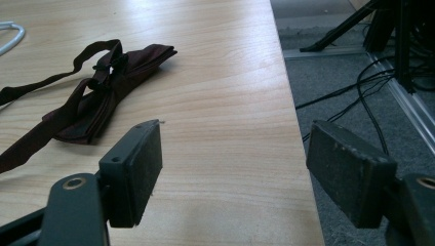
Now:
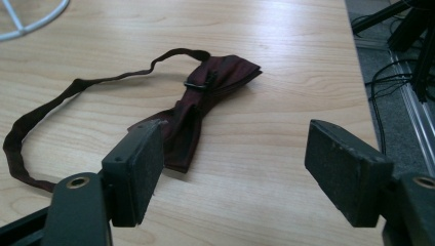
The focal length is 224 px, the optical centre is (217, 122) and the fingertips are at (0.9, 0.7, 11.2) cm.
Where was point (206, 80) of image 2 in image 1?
[112, 60]
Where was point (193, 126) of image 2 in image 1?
[100, 102]
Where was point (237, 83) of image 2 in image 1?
[150, 63]
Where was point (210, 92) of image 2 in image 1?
[123, 74]
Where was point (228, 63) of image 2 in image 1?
[145, 50]
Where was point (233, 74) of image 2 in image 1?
[150, 58]
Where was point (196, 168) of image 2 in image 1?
[105, 142]
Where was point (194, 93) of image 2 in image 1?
[102, 74]
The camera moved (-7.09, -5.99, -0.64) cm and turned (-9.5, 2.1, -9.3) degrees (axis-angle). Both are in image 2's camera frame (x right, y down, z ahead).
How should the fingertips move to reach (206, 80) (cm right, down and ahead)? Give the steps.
Same point in image 1: (112, 60)
Lens distortion: small
With the camera's turn undone = (112, 60) rotated by (9.5, -2.1, 9.3) degrees = (110, -3)
Parallax in x = 110 - 206 = -96 px
Pixels from centre = 110 - 217 = -107 px
Depth = (focal length * move right - pixels from centre * move ahead) / parallax = (224 * (-7.09) - (-107) * (-0.64)) / (-96) = (-1588.16 - 68.48) / (-96) = -1656.64 / (-96) = 17.3 cm
Right of the camera = (x - centre x) * depth / focal length = (206 - 217) * 17.3 / 224 = -0.8 cm
Down from the camera = (y - centre y) * depth / focal length = (80 - 122) * 17.3 / 224 = -3.2 cm
From the fingertips = (right, down, depth) - fingertips = (-0.8, -3.2, 17.3) - (0.9, 0.7, 11.2) = (-1.7, -3.9, 6.1) cm
Would closing now pinch that exact spot? no
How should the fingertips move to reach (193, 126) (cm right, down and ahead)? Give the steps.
Same point in image 1: (100, 102)
Lens distortion: small
With the camera's turn undone = (100, 102) rotated by (9.5, -2.1, 9.3) degrees = (93, 42)
Parallax in x = 93 - 193 = -100 px
Pixels from centre = 93 - 217 = -124 px
Depth = (focal length * move right - pixels from centre * move ahead) / parallax = (224 * (-7.09) - (-124) * (-0.64)) / (-100) = (-1588.16 - 79.36) / (-100) = -1667.52 / (-100) = 16.7 cm
Right of the camera = (x - centre x) * depth / focal length = (193 - 217) * 16.7 / 224 = -1.8 cm
Down from the camera = (y - centre y) * depth / focal length = (126 - 122) * 16.7 / 224 = 0.3 cm
From the fingertips = (right, down, depth) - fingertips = (-1.8, 0.3, 16.7) - (0.9, 0.7, 11.2) = (-2.7, -0.4, 5.5) cm
Would closing now pinch that exact spot? no
